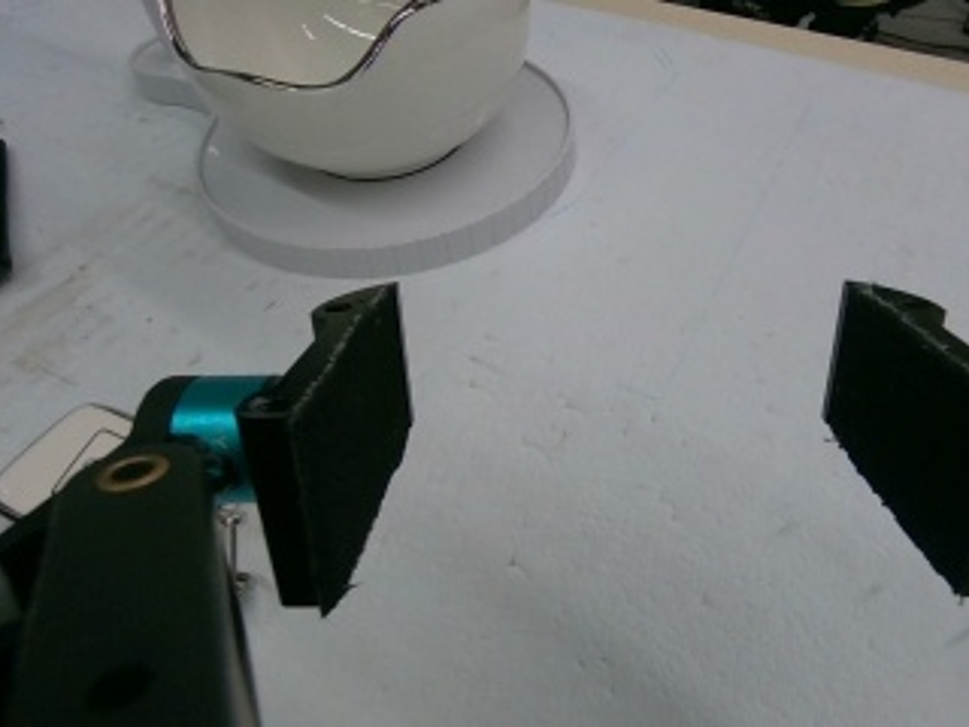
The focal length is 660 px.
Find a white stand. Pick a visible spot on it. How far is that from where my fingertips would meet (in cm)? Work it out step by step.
Where the fingertips would meet: pixel (617, 401), depth ≈ 11.2 cm
White stand: pixel (425, 195), depth ≈ 26.7 cm
Ahead = object depth − fingertip depth = 26.7 − 11.2 = 15.5 cm
Right of the fingertips ≈ -6.5 cm
Down from the fingertips ≈ -7.4 cm
Straight-line distance = √(ahead² + right² + down²) = √(15.5² + (-6.5)² + (-7.4)²) = 18.4 cm
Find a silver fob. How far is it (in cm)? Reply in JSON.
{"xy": [56, 455], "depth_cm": 18.9}
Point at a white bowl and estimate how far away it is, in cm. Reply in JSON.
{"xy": [349, 77], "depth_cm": 21.1}
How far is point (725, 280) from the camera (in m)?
0.25
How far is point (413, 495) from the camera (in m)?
0.20
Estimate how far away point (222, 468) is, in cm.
7.8
